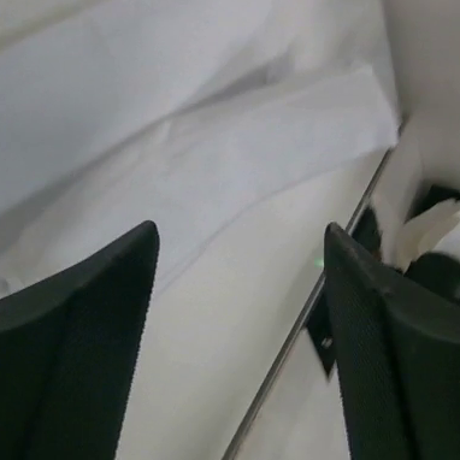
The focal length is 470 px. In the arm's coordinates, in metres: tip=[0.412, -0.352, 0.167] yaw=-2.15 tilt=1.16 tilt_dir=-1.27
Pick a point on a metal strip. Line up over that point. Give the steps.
Metal strip: pixel (282, 358)
Spot straight below the gripper: (2, 190)
Error right in the image ≈ 0.279 m
Error up in the image ≈ -0.204 m
Image right, in the arm's axes = (cos(yaw), sin(yaw)) = (cos(-2.15), sin(-2.15)) = (-0.547, -0.837)
Image up, in the arm's axes = (-sin(yaw), cos(yaw)) = (0.837, -0.547)
Move = error right × image right + error up × image up = 0.279 × (-0.547, -0.837) + (-0.204) × (0.837, -0.547) = (-0.323, -0.122) m
Goal = tip + move = (0.412, -0.352) + (-0.323, -0.122) = (0.089, -0.474) m
Length of the move = √((-0.323)² + (-0.122)²) = 0.345 m
Lined up to begin with (within 0.02 m)? 0.345 ≥ 0.02, so no
